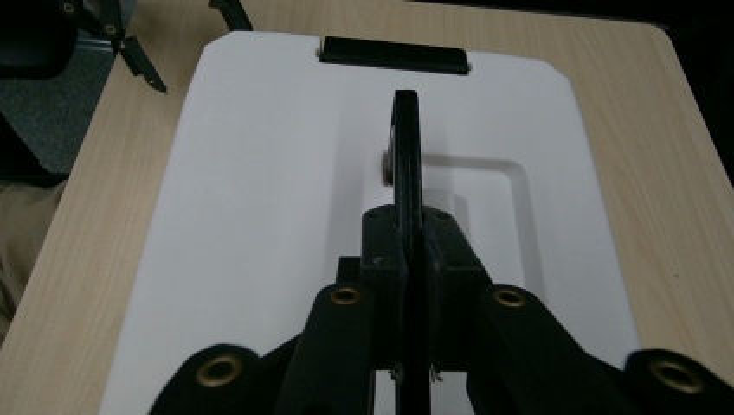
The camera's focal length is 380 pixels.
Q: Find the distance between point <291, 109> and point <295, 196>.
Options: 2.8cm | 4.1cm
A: 4.1cm
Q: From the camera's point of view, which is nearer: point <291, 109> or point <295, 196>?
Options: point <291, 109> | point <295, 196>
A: point <295, 196>
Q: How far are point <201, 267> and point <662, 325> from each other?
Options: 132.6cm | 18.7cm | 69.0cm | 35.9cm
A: 35.9cm
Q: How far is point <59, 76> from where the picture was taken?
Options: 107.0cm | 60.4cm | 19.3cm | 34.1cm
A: 107.0cm
